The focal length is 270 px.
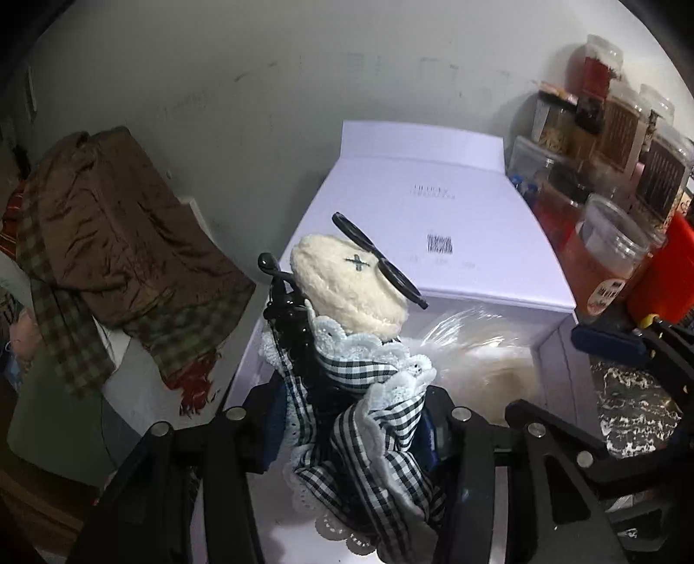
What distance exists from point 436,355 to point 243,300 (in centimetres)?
51.7

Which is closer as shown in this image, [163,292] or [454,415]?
[454,415]

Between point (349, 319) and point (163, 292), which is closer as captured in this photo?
point (349, 319)

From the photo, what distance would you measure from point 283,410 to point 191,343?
0.529 m

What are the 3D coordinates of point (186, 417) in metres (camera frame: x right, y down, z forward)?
(-0.321, 0.248, 0.425)

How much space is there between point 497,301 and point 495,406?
0.078 m

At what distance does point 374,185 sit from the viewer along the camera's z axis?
0.832 feet

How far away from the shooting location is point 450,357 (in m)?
0.189

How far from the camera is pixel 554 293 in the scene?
152 millimetres

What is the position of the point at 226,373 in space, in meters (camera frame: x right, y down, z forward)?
(-0.248, 0.164, 0.495)

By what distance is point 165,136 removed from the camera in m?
0.435

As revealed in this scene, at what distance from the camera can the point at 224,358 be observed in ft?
1.693

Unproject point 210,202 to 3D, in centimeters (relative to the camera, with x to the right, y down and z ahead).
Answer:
(-33.4, -22.5, 57.0)

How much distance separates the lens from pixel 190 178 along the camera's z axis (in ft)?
1.709

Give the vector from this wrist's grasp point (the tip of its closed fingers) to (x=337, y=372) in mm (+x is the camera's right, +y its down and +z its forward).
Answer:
(-2, -10, -51)

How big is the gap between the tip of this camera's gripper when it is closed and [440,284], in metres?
0.079

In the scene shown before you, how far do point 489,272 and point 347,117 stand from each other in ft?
1.077

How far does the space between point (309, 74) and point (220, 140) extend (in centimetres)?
23.6

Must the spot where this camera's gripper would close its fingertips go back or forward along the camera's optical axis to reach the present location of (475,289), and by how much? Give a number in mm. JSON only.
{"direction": "forward", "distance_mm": 27}

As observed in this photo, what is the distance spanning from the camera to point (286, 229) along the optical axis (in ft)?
1.874

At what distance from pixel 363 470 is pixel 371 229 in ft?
0.561

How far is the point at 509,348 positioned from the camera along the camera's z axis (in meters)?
0.187

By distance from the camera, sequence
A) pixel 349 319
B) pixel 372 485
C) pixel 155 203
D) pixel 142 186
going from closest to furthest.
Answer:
1. pixel 372 485
2. pixel 349 319
3. pixel 142 186
4. pixel 155 203

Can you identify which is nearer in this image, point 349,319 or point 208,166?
point 349,319

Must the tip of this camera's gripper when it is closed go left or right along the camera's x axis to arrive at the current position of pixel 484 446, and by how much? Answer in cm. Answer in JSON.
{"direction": "right", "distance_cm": 4.0}

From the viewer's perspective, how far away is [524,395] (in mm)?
162

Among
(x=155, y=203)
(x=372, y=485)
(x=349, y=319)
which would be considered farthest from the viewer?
(x=155, y=203)
